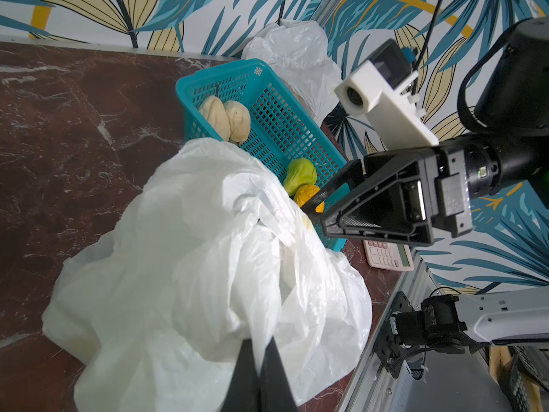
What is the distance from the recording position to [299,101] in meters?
0.556

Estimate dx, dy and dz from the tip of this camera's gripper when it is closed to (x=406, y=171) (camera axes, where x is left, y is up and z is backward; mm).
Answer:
(-105, 74, -85)

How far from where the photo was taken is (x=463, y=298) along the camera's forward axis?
0.450m

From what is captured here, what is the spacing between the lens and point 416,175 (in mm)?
174

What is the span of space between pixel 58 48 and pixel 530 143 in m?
0.604

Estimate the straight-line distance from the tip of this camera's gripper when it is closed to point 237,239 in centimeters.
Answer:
3.8

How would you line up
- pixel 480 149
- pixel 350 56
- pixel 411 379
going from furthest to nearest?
pixel 350 56
pixel 411 379
pixel 480 149

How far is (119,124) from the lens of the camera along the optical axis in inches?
14.04

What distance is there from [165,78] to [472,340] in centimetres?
72.4

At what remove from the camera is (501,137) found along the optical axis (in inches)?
8.04

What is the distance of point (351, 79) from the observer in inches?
7.45

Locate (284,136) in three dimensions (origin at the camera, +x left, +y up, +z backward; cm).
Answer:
(-2.2, 15.3, -54.6)

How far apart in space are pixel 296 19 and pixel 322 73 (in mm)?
259

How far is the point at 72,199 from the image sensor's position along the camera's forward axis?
0.279 m

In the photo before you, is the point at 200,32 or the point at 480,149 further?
the point at 200,32

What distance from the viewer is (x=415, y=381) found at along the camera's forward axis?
528 mm

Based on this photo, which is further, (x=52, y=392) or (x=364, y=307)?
(x=52, y=392)

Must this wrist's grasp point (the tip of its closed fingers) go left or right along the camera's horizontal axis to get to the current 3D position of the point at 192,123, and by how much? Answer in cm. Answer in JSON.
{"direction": "left", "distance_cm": 12.4}

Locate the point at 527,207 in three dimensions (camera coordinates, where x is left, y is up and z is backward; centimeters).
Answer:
(-60.7, -0.3, -60.6)

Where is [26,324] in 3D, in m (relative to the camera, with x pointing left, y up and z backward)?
(0.253, -0.113, -0.215)

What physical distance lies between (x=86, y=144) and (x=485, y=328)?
2.244 ft

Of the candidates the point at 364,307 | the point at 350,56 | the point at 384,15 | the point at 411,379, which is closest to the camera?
the point at 364,307

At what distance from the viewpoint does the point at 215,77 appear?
15.26 inches

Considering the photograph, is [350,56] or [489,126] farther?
[350,56]

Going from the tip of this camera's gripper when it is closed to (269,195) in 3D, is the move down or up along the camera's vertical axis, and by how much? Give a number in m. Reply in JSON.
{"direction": "up", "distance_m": 0.055}

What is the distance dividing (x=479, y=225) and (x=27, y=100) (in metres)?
0.991
